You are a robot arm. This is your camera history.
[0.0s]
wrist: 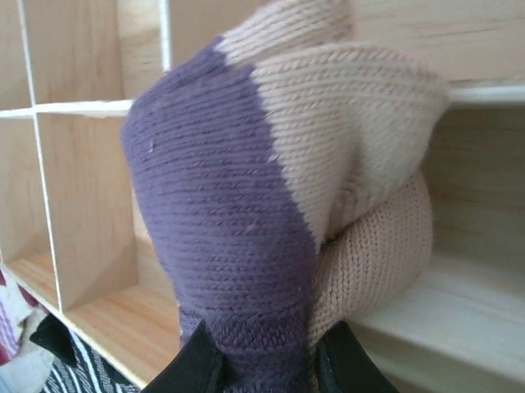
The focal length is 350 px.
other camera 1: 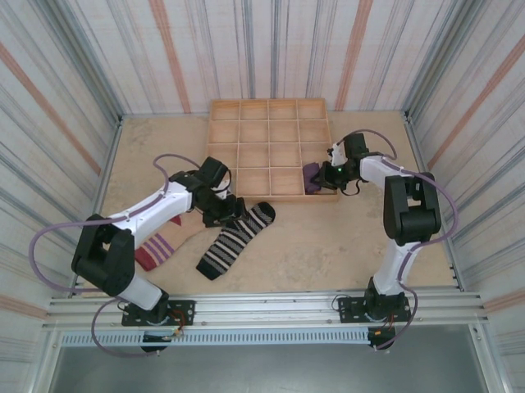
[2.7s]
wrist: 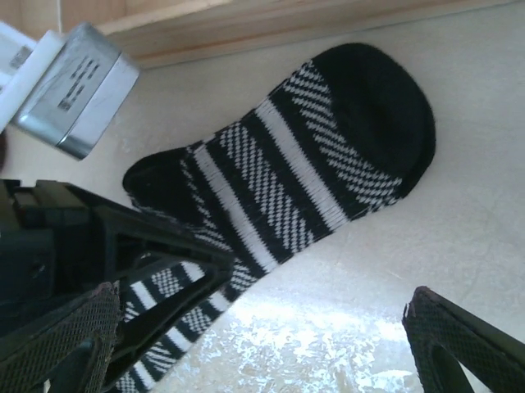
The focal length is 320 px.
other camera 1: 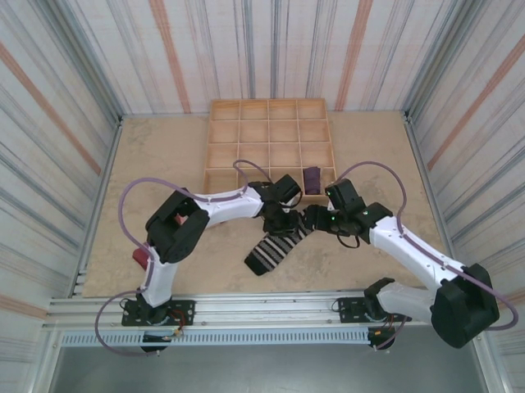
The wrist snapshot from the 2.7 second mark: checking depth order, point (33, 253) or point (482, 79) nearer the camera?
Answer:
Point (33, 253).
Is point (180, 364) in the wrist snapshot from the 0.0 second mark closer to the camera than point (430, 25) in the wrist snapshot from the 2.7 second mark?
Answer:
Yes.
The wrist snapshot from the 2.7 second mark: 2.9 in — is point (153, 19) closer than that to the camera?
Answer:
No.
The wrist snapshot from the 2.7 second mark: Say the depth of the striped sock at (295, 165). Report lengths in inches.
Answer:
6.8 in.
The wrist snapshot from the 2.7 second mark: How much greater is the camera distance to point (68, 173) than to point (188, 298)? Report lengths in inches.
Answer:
3.8 in.
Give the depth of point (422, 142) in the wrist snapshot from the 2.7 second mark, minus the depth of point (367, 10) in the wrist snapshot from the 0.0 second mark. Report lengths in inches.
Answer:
1.8 in.
